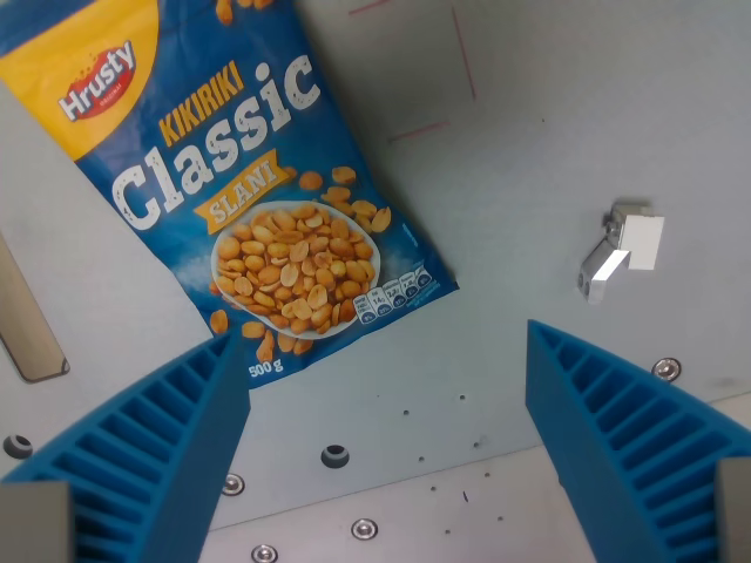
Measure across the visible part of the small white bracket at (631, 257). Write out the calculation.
Physical size ≈ 3.2 cm
Edges: (599, 242), (655, 268)
Size in pixels = sqrt((655 - 599)^2 + (268 - 242)^2) = 62 px
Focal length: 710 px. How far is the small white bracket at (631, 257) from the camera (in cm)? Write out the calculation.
Depth = focal length * physical size / size in pixels = 710 * 3.2 / 62 = 36.6 cm
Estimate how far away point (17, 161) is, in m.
0.38
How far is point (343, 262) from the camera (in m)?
0.38
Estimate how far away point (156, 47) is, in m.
0.33
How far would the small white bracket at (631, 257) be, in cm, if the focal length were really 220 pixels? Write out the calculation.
Depth = focal length * physical size / size in pixels = 220 * 3.2 / 62 = 11.4 cm
